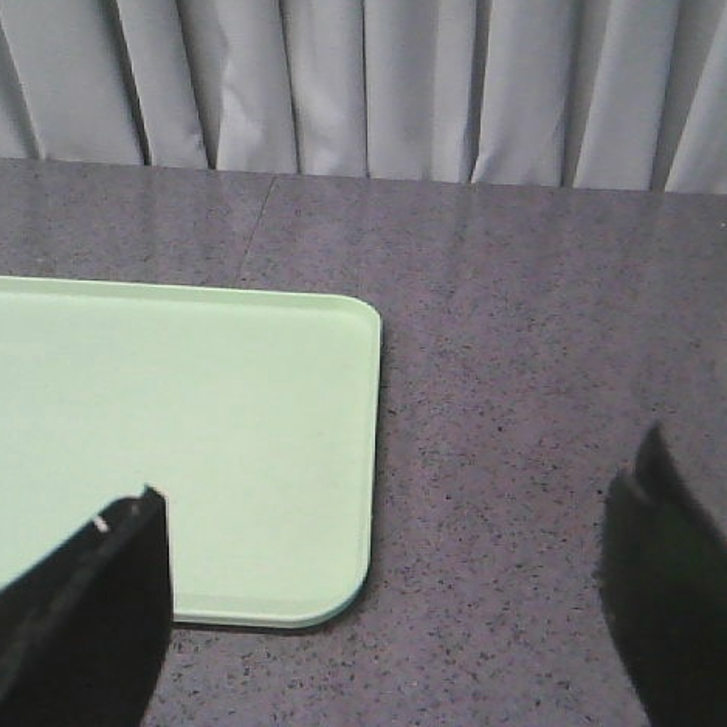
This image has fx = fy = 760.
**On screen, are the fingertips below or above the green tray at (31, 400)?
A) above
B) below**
B

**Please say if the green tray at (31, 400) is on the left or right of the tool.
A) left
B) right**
A

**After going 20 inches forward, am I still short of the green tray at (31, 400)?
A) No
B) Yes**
A

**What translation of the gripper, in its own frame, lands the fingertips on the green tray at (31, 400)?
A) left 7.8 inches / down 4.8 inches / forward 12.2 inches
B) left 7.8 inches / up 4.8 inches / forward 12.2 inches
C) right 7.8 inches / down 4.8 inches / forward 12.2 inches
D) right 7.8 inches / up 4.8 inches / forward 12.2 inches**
A

